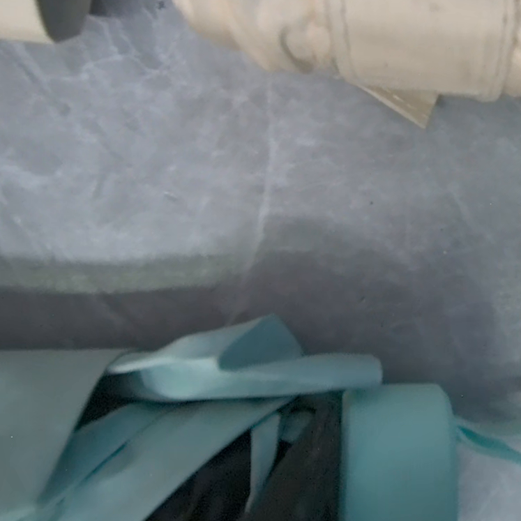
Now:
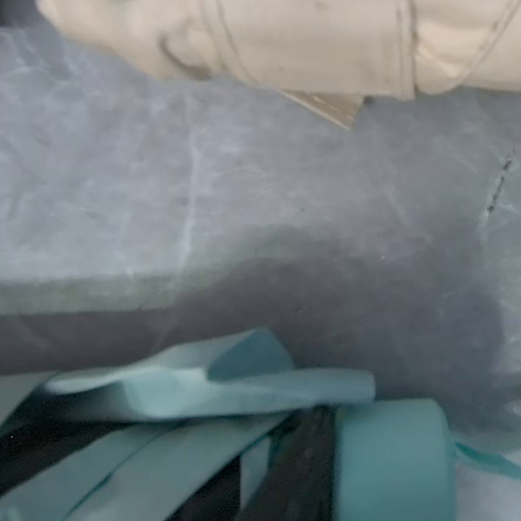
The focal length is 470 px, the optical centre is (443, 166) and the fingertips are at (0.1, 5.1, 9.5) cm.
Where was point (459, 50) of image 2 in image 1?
out of view
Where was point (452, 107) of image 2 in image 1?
[516, 112]
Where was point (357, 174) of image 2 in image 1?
[424, 171]
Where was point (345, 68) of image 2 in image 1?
[445, 67]
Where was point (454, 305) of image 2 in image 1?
[510, 303]
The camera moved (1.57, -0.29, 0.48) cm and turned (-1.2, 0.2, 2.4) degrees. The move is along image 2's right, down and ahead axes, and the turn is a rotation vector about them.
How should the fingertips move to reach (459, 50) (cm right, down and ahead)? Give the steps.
In image 1: out of view, so can't triangulate
Depth by eye ~ 7.7 cm
Right of the camera = (x - centre x) * depth / focal length = (459 - 443) * 7.7 / 470 = 0.3 cm
Down from the camera = (y - centre y) * depth / focal length = (50 - 166) * 7.7 / 470 = -1.9 cm
From the fingertips = (right, down, depth) - fingertips = (0.3, -1.9, 7.7) - (0.1, 5.1, 9.5) = (0.2, -7.0, -1.8) cm
If I closed now, would that point be between the fingertips? no
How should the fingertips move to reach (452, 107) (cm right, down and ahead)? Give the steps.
In image 1: (516, 112)
Lens distortion: small
Without the rotation = (516, 112) rotated by (1.2, -0.2, -2.4) degrees = (512, 99)
Parallax in x = 512 - 452 = 60 px
Pixels from centre = 512 - 443 = 69 px
Depth = (focal length * move right - pixels from centre * move ahead) / parallax = (470 * 1.57 - 69 * 0.48) / 60 = (737.9 - 33.12) / 60 = 704.78 / 60 = 11.7 cm
Right of the camera = (x - centre x) * depth / focal length = (452 - 443) * 11.7 / 470 = 0.2 cm
Down from the camera = (y - centre y) * depth / focal length = (107 - 166) * 11.7 / 470 = -1.5 cm
From the fingertips = (right, down, depth) - fingertips = (0.2, -1.5, 11.7) - (0.1, 5.1, 9.5) = (0.1, -6.6, 2.2) cm
If I closed now, would that point be between the fingertips? no
